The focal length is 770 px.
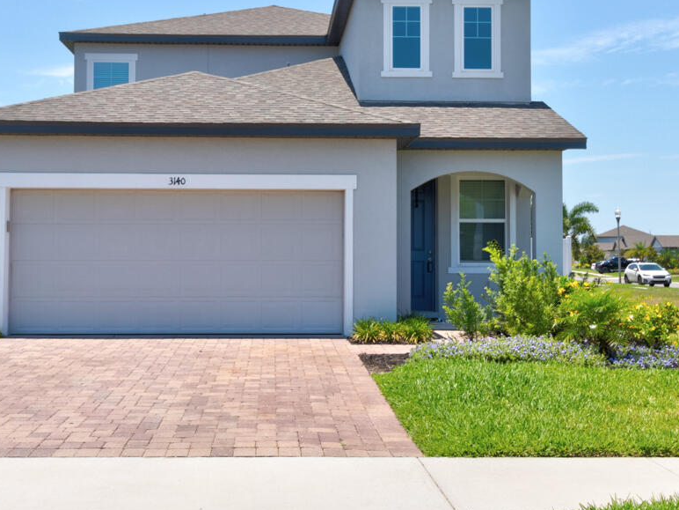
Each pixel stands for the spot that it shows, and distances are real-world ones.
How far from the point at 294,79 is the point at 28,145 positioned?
6.57 meters

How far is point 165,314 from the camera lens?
13.2 m

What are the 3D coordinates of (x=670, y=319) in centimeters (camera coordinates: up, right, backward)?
(-89, 463, -1108)

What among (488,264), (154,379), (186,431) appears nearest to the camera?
(186,431)

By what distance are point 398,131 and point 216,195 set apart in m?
3.33

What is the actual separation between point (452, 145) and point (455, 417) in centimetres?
827

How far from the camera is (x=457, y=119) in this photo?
51.3ft

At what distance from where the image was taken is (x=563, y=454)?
6.45m

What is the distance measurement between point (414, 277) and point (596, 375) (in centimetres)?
708

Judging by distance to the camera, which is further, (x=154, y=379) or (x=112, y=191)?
(x=112, y=191)

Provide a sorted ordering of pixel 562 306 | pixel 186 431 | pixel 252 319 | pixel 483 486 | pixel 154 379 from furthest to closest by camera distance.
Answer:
pixel 252 319 > pixel 562 306 > pixel 154 379 > pixel 186 431 > pixel 483 486

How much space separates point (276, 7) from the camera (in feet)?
74.4

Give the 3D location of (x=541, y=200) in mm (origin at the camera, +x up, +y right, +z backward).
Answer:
(1080, 3922, -15245)

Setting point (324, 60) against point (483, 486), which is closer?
point (483, 486)

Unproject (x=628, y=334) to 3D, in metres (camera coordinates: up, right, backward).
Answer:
(-1.10, 4.04, -11.06)

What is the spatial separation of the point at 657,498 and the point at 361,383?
4406 mm

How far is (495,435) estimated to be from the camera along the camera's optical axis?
6.82 m

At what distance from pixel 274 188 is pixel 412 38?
18.3 ft

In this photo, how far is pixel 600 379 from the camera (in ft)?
30.0

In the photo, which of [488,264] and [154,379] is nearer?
[154,379]

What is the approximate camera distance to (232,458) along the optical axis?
615 cm

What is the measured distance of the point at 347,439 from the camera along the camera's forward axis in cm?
680

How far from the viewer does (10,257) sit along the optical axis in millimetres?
12872
